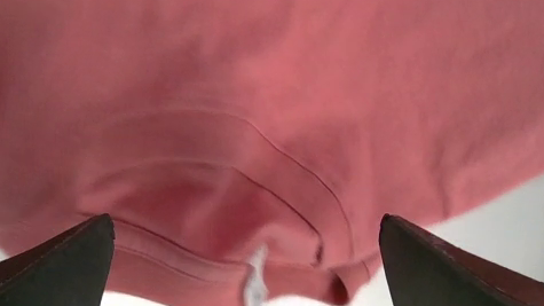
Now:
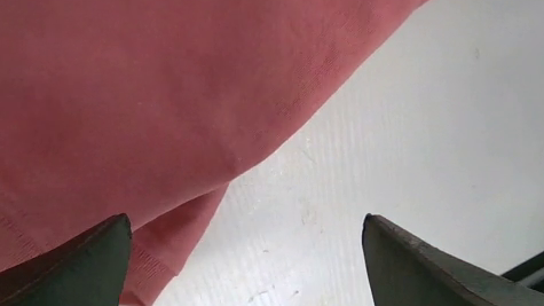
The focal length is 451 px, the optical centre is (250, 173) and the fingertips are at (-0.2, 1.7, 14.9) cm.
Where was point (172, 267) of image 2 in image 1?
[370, 272]
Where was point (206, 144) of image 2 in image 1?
[428, 183]
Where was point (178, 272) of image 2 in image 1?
[371, 277]
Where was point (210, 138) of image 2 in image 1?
[434, 177]
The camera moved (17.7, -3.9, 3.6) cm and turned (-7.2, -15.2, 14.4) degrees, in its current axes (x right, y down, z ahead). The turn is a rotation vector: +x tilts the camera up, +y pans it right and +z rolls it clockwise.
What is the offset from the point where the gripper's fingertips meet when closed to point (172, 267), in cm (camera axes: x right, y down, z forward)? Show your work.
Match in image 1: (370, 272)
Lens distortion: small
Corrected for the turn = (370, 272) rotated by (7.2, 15.2, -14.4) degrees = (524, 170)
Disparity in x = 524 - 172 = 352 px
Pixels from centre = 524 - 250 = 274 px
Depth = (focal length × move right - pixels from centre × move ahead) / disparity = (451 × 17.7 - 274 × 3.6) / 352 = (7982.7 - 986.4) / 352 = 6996.3 / 352 = 19.9 cm
Right of the camera = (x - centre x) × depth / focal length = (172 - 250) × 19.9 / 451 = -3.4 cm
Down from the camera = (y - centre y) × depth / focal length = (267 - 173) × 19.9 / 451 = 4.1 cm
From the fingertips = (right, down, depth) - fingertips = (-3.4, 4.1, 19.9) - (-0.2, 1.7, 14.9) = (-3.2, 2.4, 5.0) cm
Is that point where the fingertips would close? no
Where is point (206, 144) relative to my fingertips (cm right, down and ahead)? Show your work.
Match in image 1: (428, 183)
Lens distortion: small
Corrected for the turn = (428, 183) rotated by (7.2, 15.2, -14.4) degrees = (577, 54)
Disparity in x = 577 - 206 = 371 px
Pixels from centre = 577 - 250 = 327 px
Depth = (focal length × move right - pixels from centre × move ahead) / disparity = (451 × 17.7 - 327 × 3.6) / 371 = (7982.7 - 1177.2) / 371 = 6805.5 / 371 = 18.3 cm
Right of the camera = (x - centre x) × depth / focal length = (206 - 250) × 18.3 / 451 = -1.8 cm
Down from the camera = (y - centre y) × depth / focal length = (144 - 173) × 18.3 / 451 = -1.2 cm
From the fingertips = (right, down, depth) - fingertips = (-1.8, -1.2, 18.3) - (-0.2, 1.7, 14.9) = (-1.6, -2.9, 3.4) cm
Is that point where the fingertips would close? no
